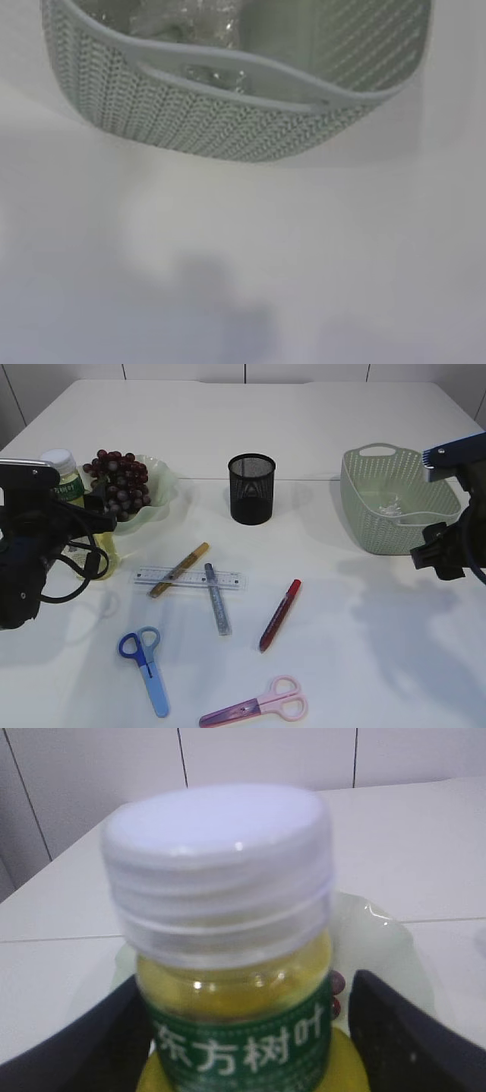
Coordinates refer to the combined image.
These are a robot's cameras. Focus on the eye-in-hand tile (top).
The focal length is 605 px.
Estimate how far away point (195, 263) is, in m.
0.281
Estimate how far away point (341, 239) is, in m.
0.304
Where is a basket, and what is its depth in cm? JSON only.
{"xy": [223, 114], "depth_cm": 23.4}
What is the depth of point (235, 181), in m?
0.298
